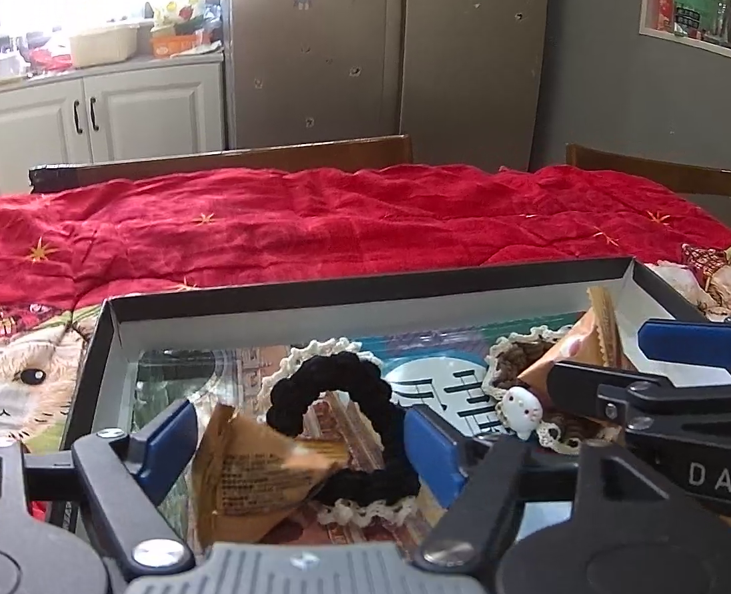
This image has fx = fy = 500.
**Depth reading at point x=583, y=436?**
19.4 cm

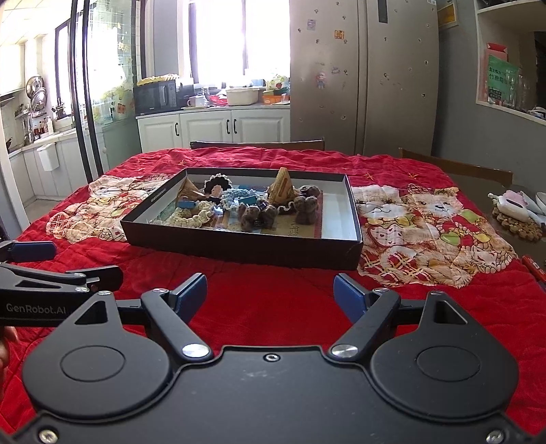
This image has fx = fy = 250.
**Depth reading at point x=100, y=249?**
32.0 cm

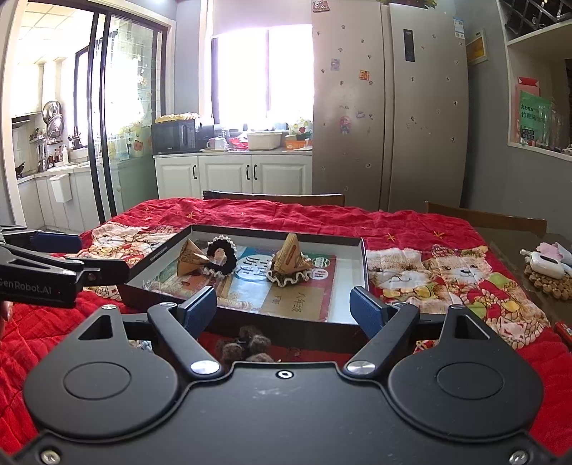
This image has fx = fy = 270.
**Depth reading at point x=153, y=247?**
48.5 cm

